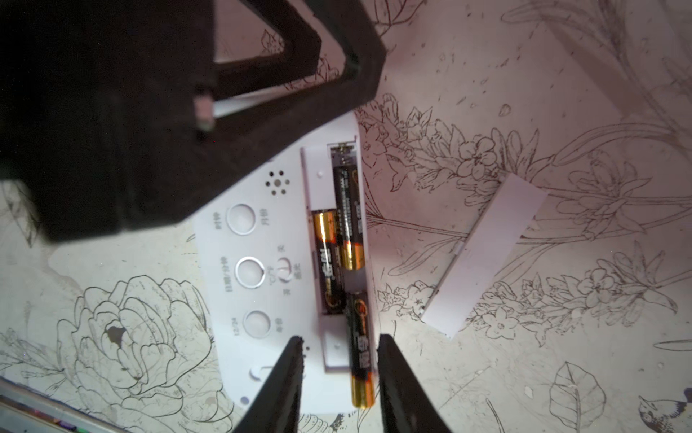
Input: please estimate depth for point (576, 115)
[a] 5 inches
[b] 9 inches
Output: a
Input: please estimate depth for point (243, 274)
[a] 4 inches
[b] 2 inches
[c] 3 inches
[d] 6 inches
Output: a
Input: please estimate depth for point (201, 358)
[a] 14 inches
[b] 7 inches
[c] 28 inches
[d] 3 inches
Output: b
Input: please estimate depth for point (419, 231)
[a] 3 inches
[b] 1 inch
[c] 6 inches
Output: c
